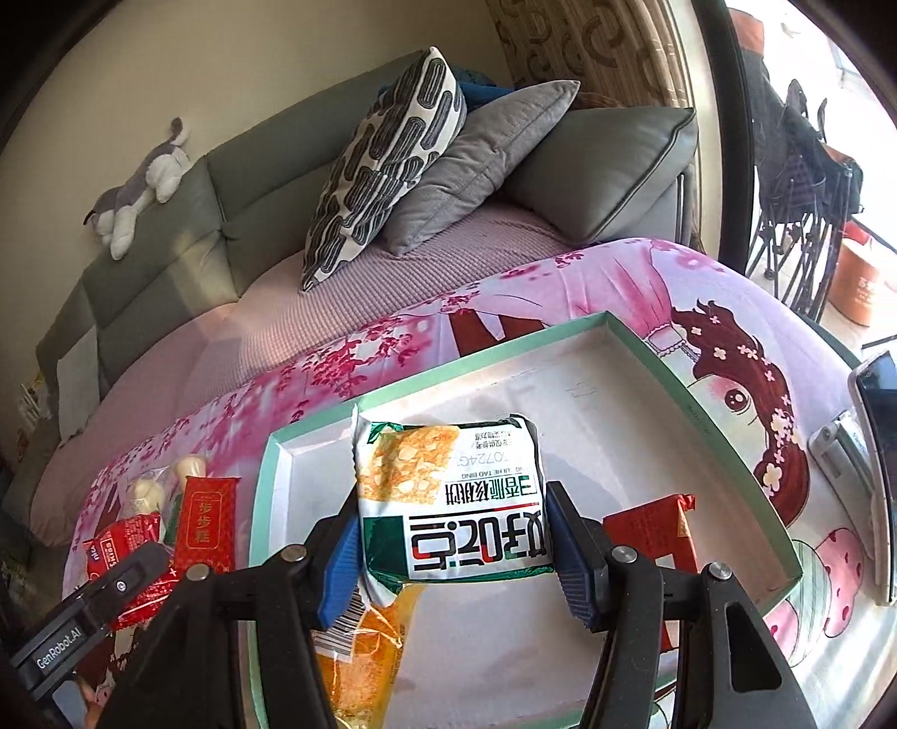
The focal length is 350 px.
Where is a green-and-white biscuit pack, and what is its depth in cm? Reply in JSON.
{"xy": [454, 499], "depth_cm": 9.9}
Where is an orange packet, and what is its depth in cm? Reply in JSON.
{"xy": [359, 656], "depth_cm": 11.5}
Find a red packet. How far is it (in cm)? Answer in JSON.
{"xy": [651, 527], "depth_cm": 13.2}
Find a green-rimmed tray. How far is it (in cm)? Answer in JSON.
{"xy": [657, 369], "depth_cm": 20.1}
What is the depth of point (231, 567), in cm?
20.6
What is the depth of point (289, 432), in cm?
25.6
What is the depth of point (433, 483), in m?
0.101
